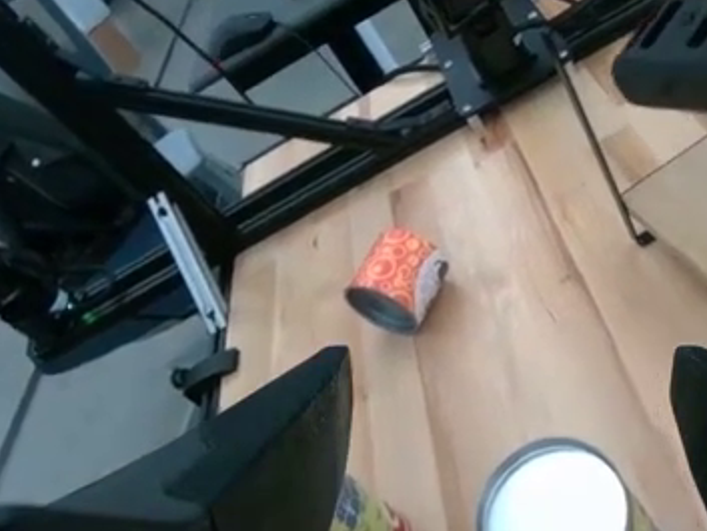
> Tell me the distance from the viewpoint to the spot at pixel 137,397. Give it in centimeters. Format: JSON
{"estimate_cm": 230.1}
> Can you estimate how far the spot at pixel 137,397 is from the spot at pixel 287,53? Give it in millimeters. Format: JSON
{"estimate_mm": 1613}
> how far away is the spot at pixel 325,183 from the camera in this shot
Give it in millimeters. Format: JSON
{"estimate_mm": 716}
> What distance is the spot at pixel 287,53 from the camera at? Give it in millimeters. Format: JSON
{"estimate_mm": 1015}
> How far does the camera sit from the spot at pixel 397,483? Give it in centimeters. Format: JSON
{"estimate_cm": 43.2}
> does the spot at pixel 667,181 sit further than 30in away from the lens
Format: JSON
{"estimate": false}
